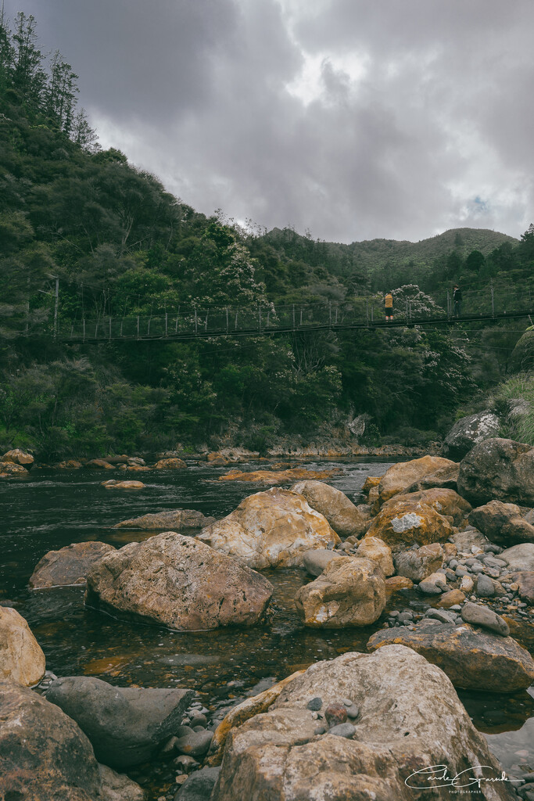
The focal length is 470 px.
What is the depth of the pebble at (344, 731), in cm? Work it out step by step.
Endpoints: (329, 728), (355, 734)
Physical size ≈ 11.8 cm
Size in pixels = √((355 − 329)² + (734 − 728)²) = 27 px
Depth = focal length × physical size / size in pixels = 470 × 11.8 / 27 = 205.4 cm
